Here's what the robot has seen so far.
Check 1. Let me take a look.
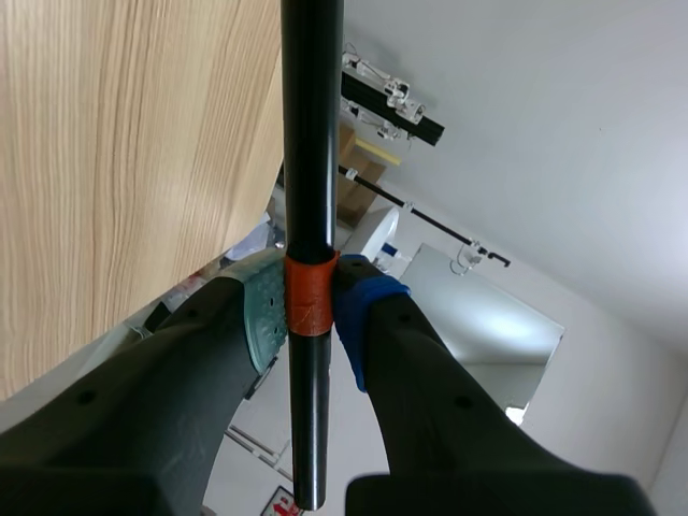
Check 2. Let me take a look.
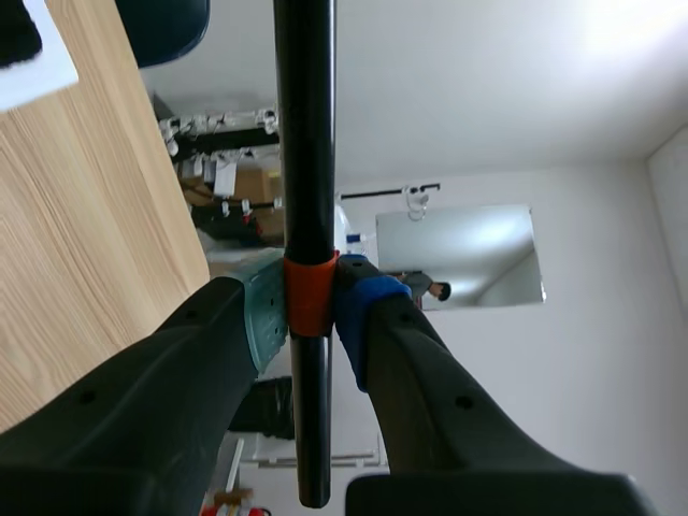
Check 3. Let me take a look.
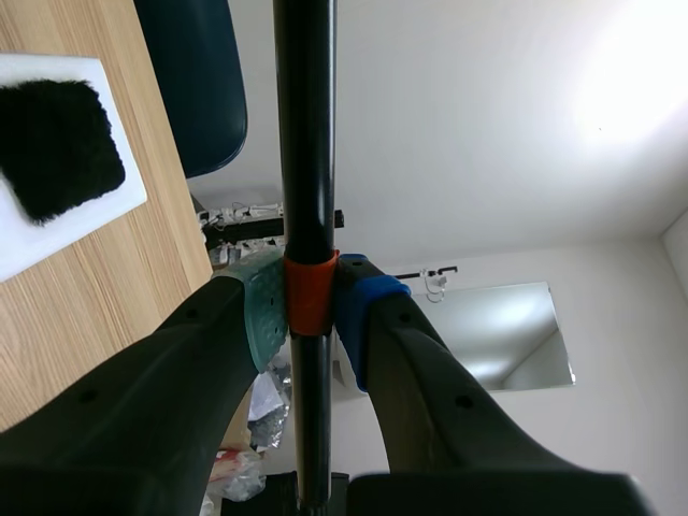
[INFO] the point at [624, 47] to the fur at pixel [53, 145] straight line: 1.62 m
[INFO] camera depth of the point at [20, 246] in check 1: 0.22 m
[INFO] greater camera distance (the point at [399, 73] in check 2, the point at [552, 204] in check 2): the point at [552, 204] in check 2
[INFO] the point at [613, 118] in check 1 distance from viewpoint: 1.29 m
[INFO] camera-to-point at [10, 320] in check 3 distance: 0.30 m
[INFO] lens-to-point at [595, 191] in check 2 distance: 2.44 m
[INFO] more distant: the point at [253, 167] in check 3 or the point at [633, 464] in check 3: the point at [633, 464] in check 3
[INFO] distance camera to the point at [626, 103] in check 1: 1.22 m
